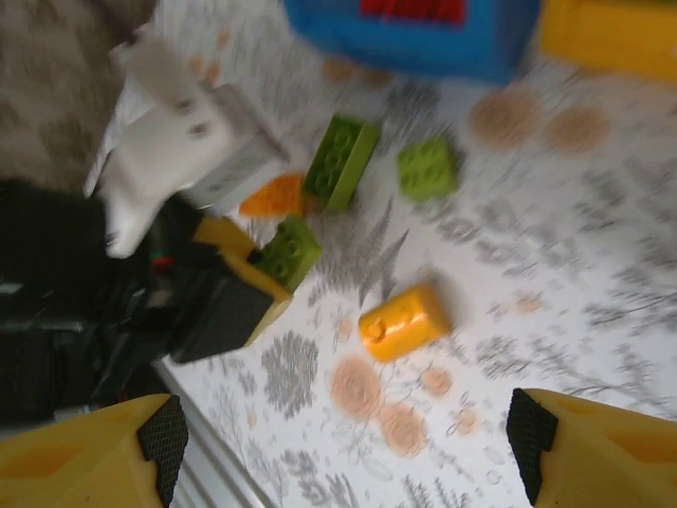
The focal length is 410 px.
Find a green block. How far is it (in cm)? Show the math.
Pixel: (349, 142)
Endpoints: (319, 205), (358, 122)
Size in pixels = sqrt((358 - 319)^2 + (205 - 122)^2) = 92 px
Actual size: about 6.4 cm
Distance from the camera = focal length * actual size / size in pixels = 410 * 6.4 / 92 = 28.5 cm
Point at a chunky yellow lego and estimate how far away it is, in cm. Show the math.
Pixel: (413, 320)
Endpoints: (364, 343), (441, 305)
Size in pixels = sqrt((441 - 364)^2 + (343 - 305)^2) = 86 px
Actual size: about 5.1 cm
Distance from the camera = focal length * actual size / size in pixels = 410 * 5.1 / 86 = 24.3 cm
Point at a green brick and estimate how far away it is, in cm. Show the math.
Pixel: (426, 163)
Endpoints: (399, 177), (456, 162)
Size in pixels = sqrt((456 - 399)^2 + (177 - 162)^2) = 59 px
Actual size: about 3.7 cm
Distance from the camera = focal length * actual size / size in pixels = 410 * 3.7 / 59 = 25.7 cm
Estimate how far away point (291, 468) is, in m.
0.30
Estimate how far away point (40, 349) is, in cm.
35.4
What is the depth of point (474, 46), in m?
0.20
